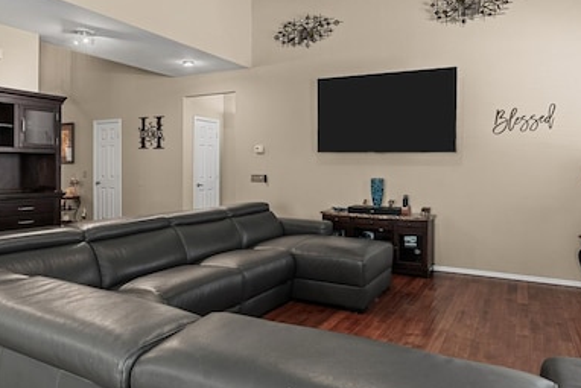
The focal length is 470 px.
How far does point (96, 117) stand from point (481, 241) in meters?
6.20

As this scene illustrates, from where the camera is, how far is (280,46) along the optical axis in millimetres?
6243

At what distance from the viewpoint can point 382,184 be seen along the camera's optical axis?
5.46 meters

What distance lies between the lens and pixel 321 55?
601cm

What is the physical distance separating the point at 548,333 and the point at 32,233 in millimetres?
3563

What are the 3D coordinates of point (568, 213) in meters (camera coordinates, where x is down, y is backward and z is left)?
(0.18, -4.86, -2.75)

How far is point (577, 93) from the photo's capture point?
15.6ft

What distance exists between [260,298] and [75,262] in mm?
1373

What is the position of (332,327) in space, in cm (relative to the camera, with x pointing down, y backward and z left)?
(96, -346, -29)

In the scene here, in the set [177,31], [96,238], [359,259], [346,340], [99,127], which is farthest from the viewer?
[99,127]

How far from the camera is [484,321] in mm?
3742

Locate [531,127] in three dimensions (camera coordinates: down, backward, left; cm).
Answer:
(-70, -495, -247)

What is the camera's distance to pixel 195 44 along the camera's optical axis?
524cm

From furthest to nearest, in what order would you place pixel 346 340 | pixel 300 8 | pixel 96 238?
pixel 300 8 > pixel 96 238 > pixel 346 340

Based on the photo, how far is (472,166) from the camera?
5246mm

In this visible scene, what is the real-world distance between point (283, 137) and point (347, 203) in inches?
49.4

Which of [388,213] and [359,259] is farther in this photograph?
[388,213]

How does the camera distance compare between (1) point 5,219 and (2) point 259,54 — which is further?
(2) point 259,54

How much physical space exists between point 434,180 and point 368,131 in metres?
0.94

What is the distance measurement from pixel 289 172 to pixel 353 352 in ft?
17.1

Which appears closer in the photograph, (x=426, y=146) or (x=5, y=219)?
(x=5, y=219)

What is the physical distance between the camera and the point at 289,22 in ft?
20.1

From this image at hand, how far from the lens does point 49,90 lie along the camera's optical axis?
8204 mm
